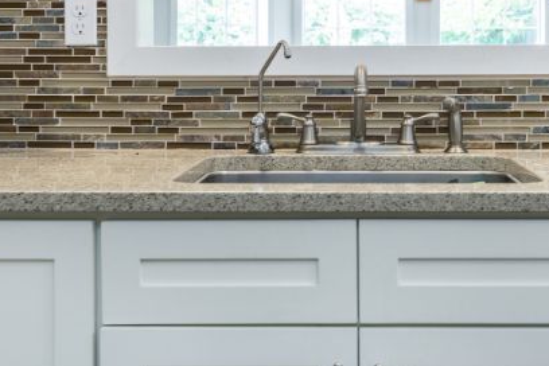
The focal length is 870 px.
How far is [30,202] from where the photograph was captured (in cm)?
134

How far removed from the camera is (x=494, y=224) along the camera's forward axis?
1279 millimetres

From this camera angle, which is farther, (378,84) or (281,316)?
(378,84)

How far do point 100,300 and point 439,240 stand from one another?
514 mm

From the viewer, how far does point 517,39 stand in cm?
677

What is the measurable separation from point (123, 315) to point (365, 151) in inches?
27.0

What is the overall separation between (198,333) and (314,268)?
0.19 meters

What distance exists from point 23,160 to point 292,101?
0.56 m

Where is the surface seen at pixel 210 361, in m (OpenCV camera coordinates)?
(-0.09, 0.26, 1.34)

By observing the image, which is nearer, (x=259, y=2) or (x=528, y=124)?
(x=528, y=124)

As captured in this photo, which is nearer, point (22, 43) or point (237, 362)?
point (237, 362)

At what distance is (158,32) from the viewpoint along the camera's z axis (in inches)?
238

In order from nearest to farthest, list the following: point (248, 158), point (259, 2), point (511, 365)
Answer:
point (511, 365)
point (248, 158)
point (259, 2)

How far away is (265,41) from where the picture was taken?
6.84 m

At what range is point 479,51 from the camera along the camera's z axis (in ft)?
6.06

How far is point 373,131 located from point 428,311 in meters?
0.67

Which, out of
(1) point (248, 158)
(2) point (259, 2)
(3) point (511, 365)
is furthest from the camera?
(2) point (259, 2)

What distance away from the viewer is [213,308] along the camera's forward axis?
134cm

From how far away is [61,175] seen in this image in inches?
60.4

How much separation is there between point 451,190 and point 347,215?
6.3 inches

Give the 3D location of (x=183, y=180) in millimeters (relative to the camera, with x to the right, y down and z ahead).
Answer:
(-158, -5, 1588)

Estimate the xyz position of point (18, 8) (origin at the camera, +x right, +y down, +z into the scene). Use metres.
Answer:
(-0.55, -0.38, 1.96)

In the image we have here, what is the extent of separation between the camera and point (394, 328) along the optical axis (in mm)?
1301
